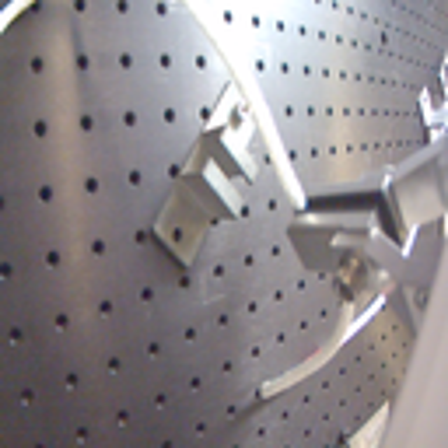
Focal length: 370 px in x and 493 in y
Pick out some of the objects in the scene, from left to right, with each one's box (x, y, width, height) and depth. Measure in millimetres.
1. silver metal bracket: [154, 84, 105, 182]; 204 mm
2. white plastic tube: [343, 294, 42, 49]; 323 mm
3. silver metal bracket: [416, 56, 32, 88]; 401 mm

